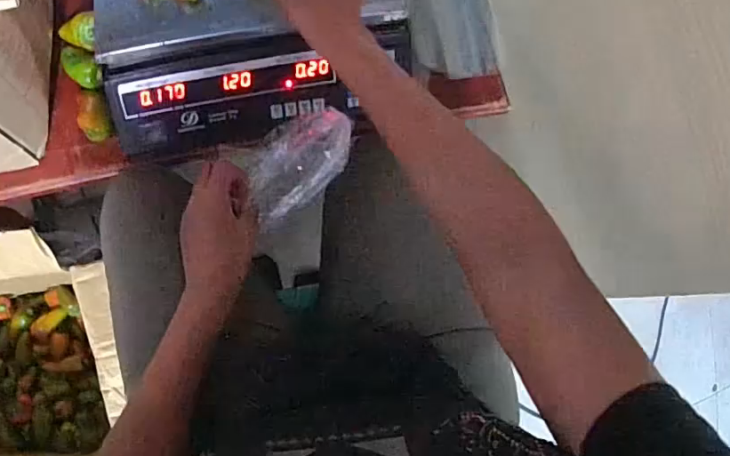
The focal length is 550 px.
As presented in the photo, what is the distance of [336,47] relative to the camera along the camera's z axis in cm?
43.4

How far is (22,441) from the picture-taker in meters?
0.802

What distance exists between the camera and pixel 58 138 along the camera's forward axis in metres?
0.576

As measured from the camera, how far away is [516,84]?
2.135 ft

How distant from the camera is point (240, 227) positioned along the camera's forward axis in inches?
20.04

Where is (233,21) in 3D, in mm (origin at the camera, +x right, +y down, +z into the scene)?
(-133, -218, 533)

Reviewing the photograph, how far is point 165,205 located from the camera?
0.578 metres

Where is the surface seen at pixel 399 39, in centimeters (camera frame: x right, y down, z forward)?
(4.3, -20.7, 58.1)

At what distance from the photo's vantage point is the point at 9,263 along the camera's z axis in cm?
60.3

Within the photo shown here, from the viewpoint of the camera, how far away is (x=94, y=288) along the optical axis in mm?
646

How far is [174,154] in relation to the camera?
0.587 meters

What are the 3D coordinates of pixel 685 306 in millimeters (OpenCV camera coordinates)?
(772, 185, 1130)
